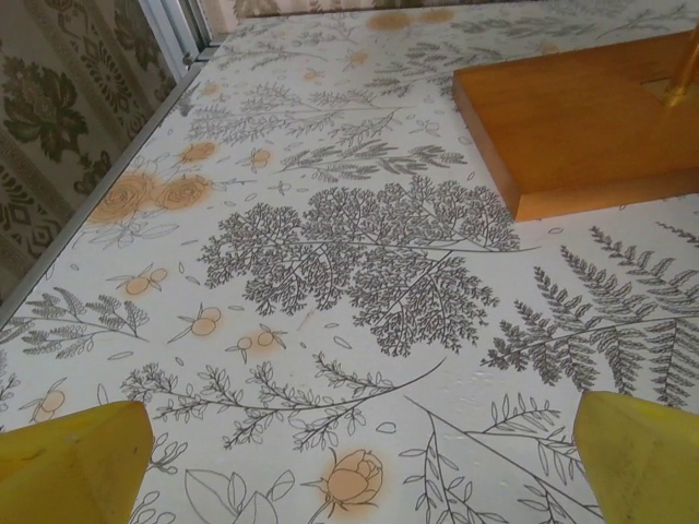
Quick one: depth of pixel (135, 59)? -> 393 millimeters
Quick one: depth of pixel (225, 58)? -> 364 millimeters
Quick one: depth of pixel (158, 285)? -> 209 millimeters
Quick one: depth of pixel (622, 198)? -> 199 millimeters
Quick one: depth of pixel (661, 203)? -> 201 millimeters
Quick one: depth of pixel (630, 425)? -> 75 millimeters
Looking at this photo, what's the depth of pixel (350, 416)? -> 156 millimeters
